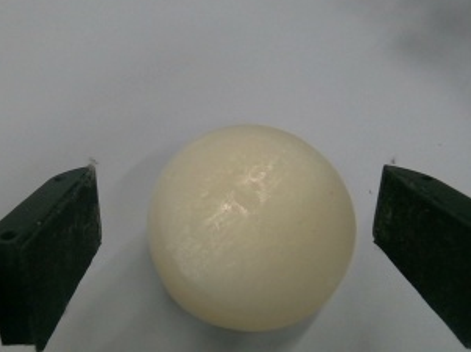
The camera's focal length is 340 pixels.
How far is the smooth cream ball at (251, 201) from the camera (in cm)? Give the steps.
True size ≈ 6.4 cm
Edges: (251, 125), (251, 330)
Apparent size = 330 - 125 = 205 px
Depth = focal length * true size / apparent size = 340 * 6.4 / 205 = 10.6 cm
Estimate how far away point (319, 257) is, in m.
0.098
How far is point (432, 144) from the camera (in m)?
0.157
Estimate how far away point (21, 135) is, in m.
0.153
